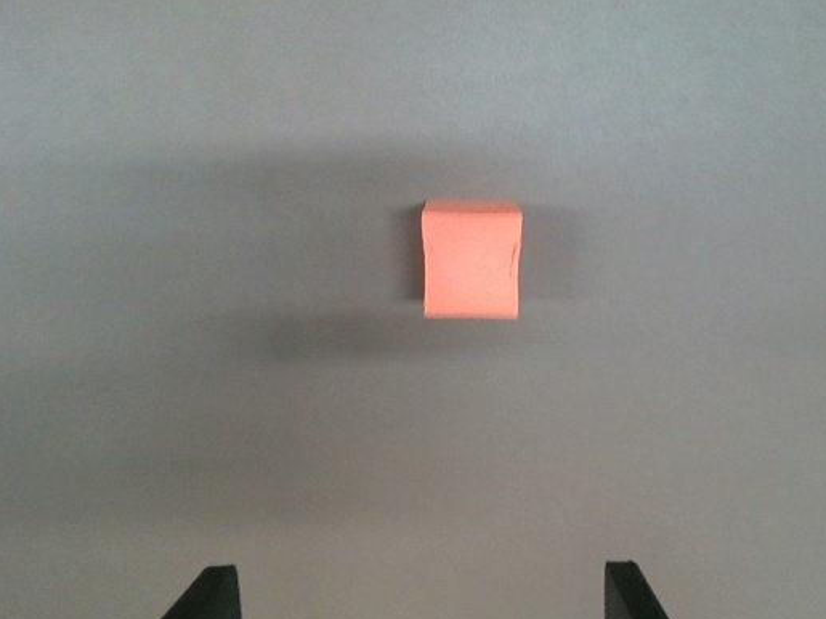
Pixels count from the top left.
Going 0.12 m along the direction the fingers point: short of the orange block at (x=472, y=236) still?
yes
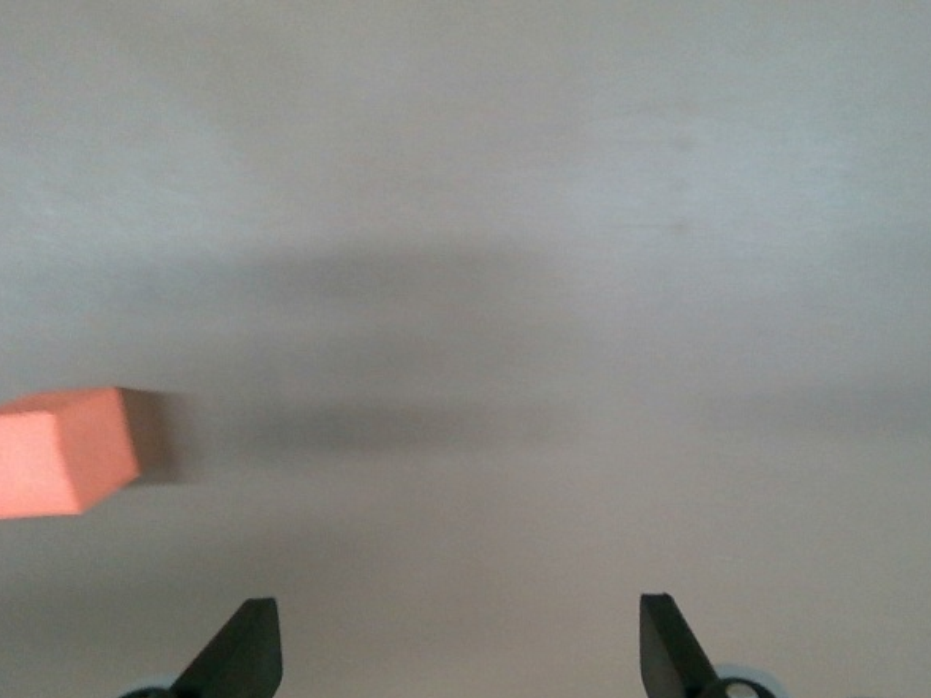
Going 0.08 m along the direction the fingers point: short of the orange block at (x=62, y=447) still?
yes
